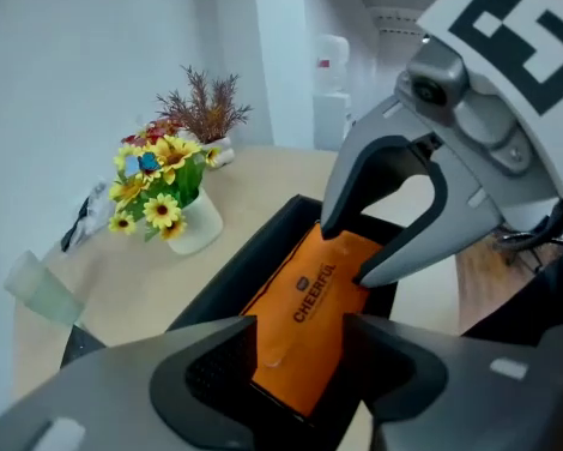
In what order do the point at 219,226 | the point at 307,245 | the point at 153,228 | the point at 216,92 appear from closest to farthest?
the point at 307,245
the point at 153,228
the point at 219,226
the point at 216,92

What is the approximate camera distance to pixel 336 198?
125 mm

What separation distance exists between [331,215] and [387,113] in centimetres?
7.8

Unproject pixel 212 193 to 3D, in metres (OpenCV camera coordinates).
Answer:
(-0.165, -0.076, 0.421)

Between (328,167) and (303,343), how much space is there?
1.386ft

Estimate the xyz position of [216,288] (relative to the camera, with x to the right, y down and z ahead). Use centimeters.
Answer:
(-5.2, 4.9, 13.6)

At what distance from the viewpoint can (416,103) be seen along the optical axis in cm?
7.0

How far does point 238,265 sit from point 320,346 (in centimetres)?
8.9

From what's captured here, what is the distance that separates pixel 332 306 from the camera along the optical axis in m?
0.115

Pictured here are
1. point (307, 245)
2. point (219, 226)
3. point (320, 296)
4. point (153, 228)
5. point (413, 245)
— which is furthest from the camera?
point (219, 226)

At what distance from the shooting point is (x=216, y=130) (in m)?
0.476

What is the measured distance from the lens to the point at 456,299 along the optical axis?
161mm

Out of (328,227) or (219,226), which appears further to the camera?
(219,226)

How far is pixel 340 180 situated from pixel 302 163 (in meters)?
0.377

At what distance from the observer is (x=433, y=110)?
0.062 meters

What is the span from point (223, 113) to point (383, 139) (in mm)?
502

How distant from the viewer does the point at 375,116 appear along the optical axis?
9.6 centimetres

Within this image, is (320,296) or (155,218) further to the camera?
(155,218)

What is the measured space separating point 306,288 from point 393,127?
0.121 m

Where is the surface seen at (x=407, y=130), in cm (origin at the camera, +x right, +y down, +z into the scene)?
(6.8, -5.4, 8.0)

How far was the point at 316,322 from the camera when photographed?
10.9cm

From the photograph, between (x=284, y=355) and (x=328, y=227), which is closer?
(x=284, y=355)

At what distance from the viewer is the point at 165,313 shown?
212 millimetres
